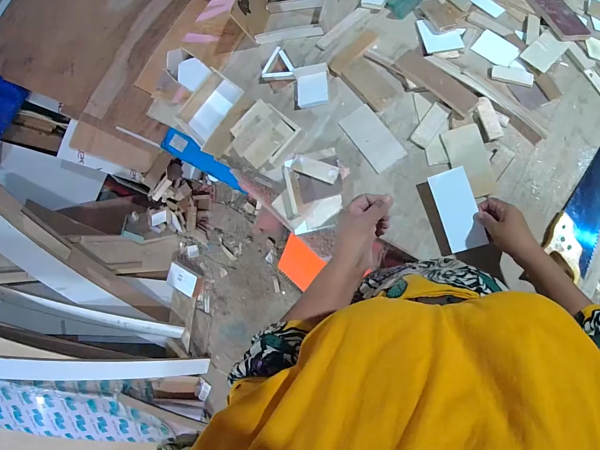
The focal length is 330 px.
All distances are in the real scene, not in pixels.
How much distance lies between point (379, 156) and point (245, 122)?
284mm

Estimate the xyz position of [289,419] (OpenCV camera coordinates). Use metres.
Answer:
(-0.013, 0.129, 0.198)

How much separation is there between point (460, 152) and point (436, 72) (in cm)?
16.7

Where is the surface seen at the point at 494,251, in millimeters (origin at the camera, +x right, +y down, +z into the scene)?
(328, 40, 496)

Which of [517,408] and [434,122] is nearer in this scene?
[517,408]

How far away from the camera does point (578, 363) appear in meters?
0.162

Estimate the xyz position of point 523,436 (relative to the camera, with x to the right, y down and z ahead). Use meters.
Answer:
(0.121, 0.120, 0.128)

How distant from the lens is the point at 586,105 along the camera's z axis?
457mm

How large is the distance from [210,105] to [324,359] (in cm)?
66.6

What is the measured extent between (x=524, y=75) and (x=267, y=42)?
22.51 inches

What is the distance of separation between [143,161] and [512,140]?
140.7 cm

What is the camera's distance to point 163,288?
1.585m

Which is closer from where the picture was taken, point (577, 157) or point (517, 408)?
point (517, 408)

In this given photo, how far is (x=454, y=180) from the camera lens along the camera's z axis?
50.1 centimetres

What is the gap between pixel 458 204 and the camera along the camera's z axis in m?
0.496

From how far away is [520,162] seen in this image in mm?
500

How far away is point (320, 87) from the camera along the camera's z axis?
627 mm

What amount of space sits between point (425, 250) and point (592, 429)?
0.443 m

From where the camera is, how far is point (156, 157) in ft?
4.518

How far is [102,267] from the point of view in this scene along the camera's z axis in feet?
4.602
